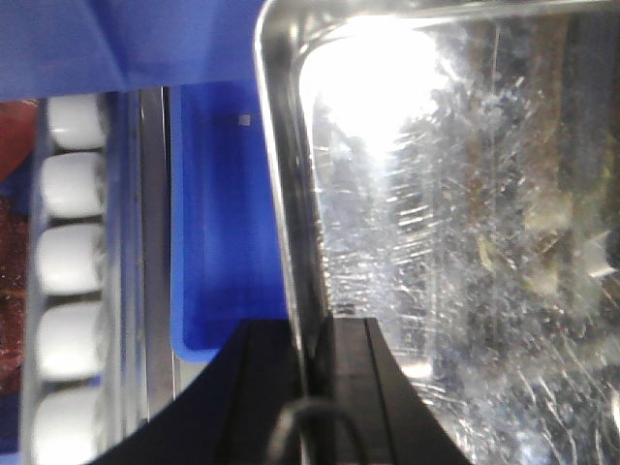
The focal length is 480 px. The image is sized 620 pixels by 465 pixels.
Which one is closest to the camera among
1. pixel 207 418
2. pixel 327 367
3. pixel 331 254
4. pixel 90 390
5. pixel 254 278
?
pixel 207 418

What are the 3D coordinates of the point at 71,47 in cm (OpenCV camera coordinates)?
(-9.7, -7.0, 20.5)

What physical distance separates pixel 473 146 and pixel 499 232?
0.030 meters

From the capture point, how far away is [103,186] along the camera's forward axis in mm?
271

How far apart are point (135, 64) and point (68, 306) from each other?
0.389 feet

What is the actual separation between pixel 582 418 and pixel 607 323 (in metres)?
0.033

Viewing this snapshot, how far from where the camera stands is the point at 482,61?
0.517ft

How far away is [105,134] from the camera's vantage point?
0.944 feet

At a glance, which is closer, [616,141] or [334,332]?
[334,332]

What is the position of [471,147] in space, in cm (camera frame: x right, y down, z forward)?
(5.7, -2.1, 15.8)

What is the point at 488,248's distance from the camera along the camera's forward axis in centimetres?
15.7

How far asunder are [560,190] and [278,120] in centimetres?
10.0

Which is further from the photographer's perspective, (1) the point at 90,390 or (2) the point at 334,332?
(1) the point at 90,390

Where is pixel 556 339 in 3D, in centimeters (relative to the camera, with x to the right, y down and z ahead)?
(8.4, 4.2, 15.8)

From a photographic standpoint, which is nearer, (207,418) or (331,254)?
(207,418)

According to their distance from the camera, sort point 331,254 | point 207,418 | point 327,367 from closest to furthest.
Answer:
point 207,418 < point 327,367 < point 331,254

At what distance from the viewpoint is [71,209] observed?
0.248 metres

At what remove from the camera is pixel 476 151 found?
158 millimetres

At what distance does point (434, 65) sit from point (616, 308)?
10.4cm

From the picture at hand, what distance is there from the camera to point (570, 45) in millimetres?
164

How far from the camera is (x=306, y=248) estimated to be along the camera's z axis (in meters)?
0.139

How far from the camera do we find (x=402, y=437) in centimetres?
7.1

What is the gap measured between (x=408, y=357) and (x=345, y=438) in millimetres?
82
